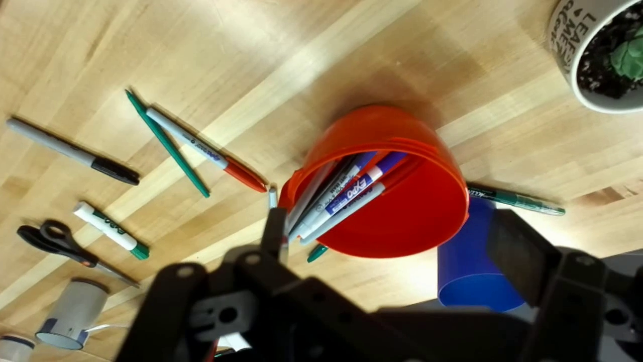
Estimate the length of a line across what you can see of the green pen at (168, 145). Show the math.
Physical span ≈ 14.2 cm
Opposite edges: (125, 90), (208, 196)
Span in the image = √((208 − 125)² + (196 − 90)²) = 135 px
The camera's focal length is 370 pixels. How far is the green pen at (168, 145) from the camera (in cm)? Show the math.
Depth = focal length × physical span / span in the image = 370 × 14.2 / 135 = 38.9 cm
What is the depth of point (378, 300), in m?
0.57
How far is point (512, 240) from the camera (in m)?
0.14
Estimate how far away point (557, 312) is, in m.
0.09
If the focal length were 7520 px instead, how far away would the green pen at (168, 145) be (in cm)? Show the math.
Depth = focal length × physical span / span in the image = 7520 × 14.2 / 135 = 791.0 cm
